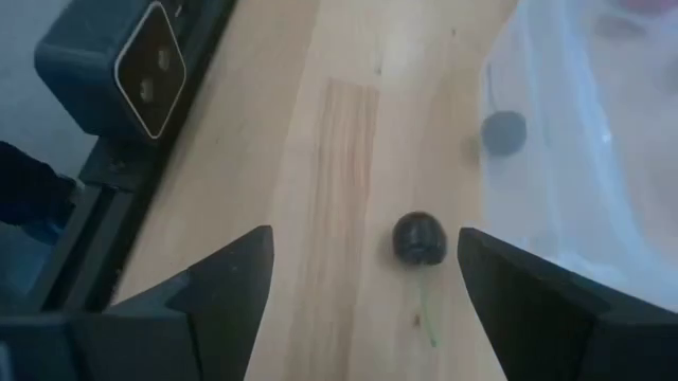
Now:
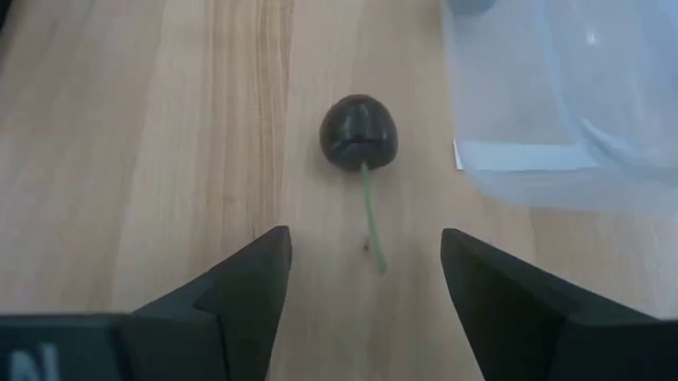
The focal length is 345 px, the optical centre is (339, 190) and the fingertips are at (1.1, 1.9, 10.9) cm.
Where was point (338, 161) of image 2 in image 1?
[403, 257]
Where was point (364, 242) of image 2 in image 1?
[415, 318]
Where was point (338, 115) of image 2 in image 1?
[406, 225]
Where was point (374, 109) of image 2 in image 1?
[432, 224]
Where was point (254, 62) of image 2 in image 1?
[345, 173]
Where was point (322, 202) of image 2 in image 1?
[387, 285]
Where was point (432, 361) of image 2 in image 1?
out of view
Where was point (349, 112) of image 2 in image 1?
[414, 225]
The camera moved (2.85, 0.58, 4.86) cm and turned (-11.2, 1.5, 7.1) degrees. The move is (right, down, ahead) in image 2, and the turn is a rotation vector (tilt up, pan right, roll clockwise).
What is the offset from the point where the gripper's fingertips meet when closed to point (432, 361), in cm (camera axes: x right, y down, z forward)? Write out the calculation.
Match in image 1: out of view, so can't triangulate
Depth by eye ~ 10.1 cm
Right of the camera = (x - centre x) * depth / focal length = (432 - 339) * 10.1 / 345 = 2.7 cm
Down from the camera = (y - centre y) * depth / focal length = (361 - 190) * 10.1 / 345 = 5.0 cm
Offset = (right, down, depth) - fingertips = (2.7, 5.0, 10.1) - (1.1, 1.9, 10.9) = (1.6, 3.1, -0.8) cm
Between the fingers? no
